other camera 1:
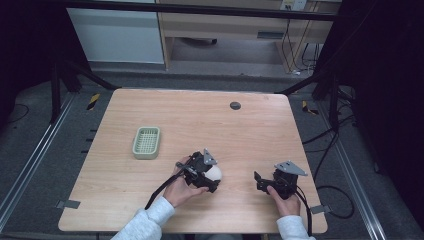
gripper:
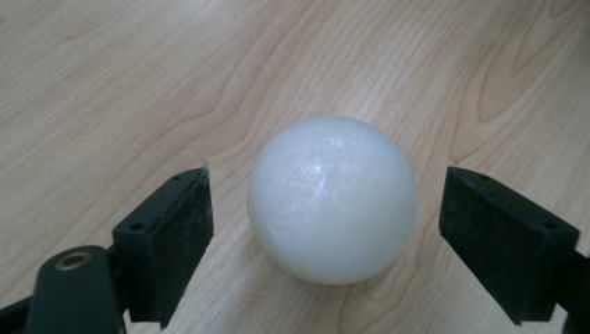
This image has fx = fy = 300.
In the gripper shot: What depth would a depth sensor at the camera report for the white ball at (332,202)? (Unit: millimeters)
105
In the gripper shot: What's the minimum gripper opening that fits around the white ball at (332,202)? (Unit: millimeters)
63
